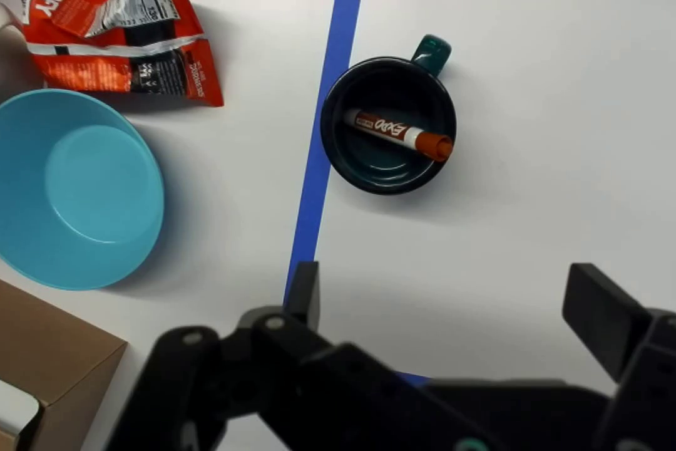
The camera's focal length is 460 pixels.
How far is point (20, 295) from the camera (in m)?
0.480
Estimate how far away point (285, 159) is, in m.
0.445
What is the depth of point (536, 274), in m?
0.459
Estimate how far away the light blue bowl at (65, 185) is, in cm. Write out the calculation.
Physical size ~ 17.9 cm
Edges: (65, 90), (65, 289)
Apparent size = 289 - 90 = 199 px
Depth = focal length * physical size / apparent size = 460 * 17.9 / 199 = 41.4 cm
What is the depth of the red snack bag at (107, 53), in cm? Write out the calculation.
Physical size ~ 14.9 cm
Edges: (31, 53), (211, 53)
Apparent size = 211 - 31 = 180 px
Depth = focal length * physical size / apparent size = 460 * 14.9 / 180 = 38.1 cm
